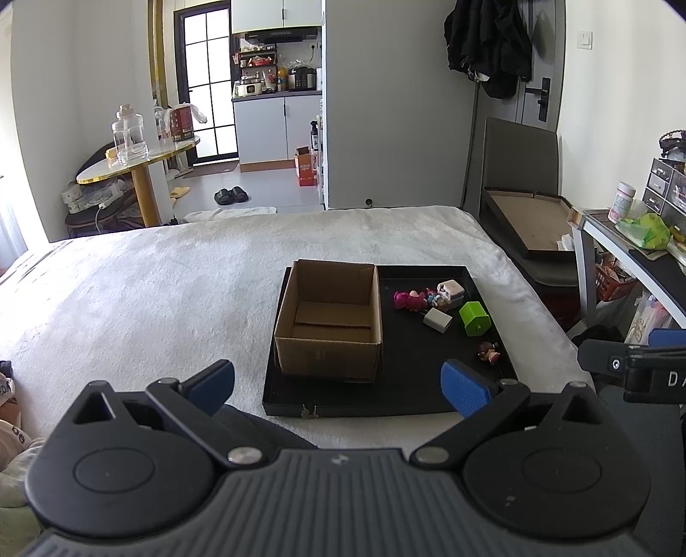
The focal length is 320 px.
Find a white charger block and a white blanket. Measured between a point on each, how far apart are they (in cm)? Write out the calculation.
White charger block: pixel (437, 321), depth ≈ 56.6 cm
White blanket: pixel (149, 291), depth ≈ 67.8 cm
Offset across the image ≈ 64.0 cm
Depth offset = 67.8 − 56.6 = 11.2 cm
Total distance = √(offset across the image² + depth offset²) = √(64.0² + 11.2²) = 65.0 cm
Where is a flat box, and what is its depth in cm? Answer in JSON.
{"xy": [531, 222], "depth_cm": 90.5}
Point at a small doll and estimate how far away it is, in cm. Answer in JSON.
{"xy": [489, 352], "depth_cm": 49.7}
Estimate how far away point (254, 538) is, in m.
0.037
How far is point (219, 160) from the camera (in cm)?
316.6
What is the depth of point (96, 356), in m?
0.503
